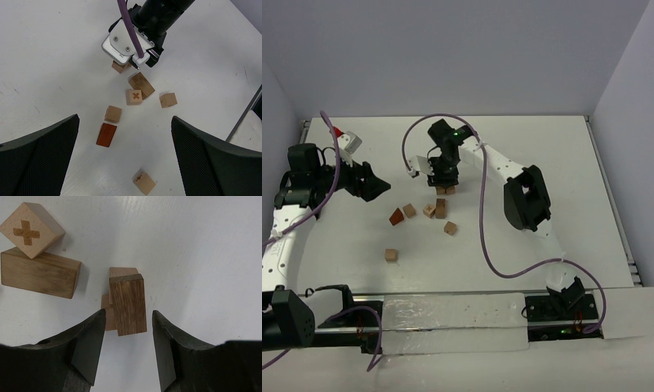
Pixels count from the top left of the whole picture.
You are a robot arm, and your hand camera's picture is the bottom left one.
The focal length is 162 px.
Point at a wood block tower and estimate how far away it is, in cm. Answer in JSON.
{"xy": [127, 296], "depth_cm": 13.9}
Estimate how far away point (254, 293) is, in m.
0.216
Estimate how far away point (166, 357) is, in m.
0.077
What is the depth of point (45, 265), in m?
0.135
